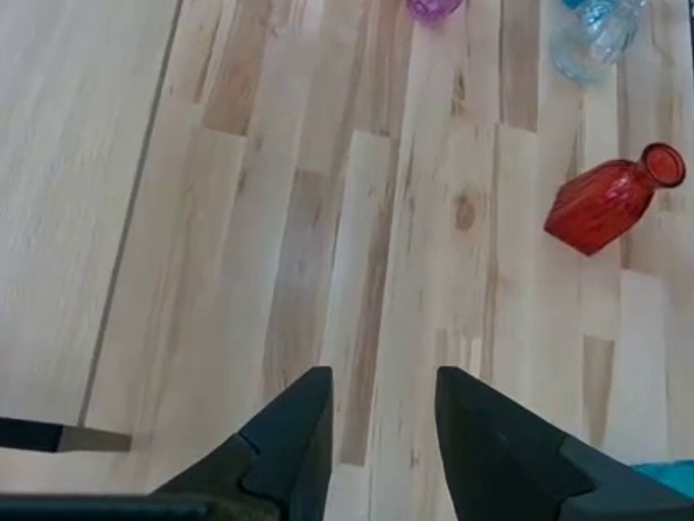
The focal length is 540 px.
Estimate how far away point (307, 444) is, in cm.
7.2
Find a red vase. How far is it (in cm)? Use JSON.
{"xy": [600, 203], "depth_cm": 43.8}
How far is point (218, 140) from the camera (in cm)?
44.2
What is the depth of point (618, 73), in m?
0.554
